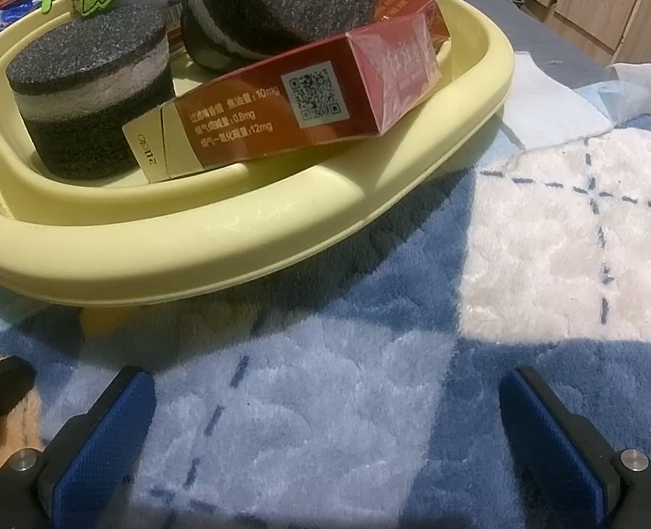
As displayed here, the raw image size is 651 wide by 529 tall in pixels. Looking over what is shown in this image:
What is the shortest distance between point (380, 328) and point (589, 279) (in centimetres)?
7.1

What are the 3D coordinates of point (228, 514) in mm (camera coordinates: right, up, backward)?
(-20, -53, -76)

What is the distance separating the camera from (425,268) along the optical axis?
0.11 meters

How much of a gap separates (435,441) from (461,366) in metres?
0.02

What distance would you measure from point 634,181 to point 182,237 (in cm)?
16.8

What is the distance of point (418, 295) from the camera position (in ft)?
0.36

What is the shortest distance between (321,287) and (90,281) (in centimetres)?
5.9

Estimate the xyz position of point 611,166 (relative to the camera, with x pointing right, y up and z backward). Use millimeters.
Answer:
(118, 39, -141)

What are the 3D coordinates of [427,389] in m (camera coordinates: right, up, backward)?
(0.024, -0.030, -0.096)

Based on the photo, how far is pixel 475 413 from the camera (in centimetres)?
9.2

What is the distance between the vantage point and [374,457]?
8.7 centimetres

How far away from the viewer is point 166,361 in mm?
97

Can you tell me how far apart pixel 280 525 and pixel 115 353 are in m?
0.06

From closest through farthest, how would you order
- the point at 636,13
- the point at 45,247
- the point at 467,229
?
the point at 45,247 < the point at 467,229 < the point at 636,13

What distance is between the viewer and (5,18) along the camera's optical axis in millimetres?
254

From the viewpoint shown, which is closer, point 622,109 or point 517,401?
point 517,401

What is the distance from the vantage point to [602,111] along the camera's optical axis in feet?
0.52

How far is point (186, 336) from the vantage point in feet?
0.33

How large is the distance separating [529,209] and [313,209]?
0.274ft

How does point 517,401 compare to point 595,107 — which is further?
point 595,107

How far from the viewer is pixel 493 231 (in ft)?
0.41

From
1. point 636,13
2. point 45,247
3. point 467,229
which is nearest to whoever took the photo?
point 45,247
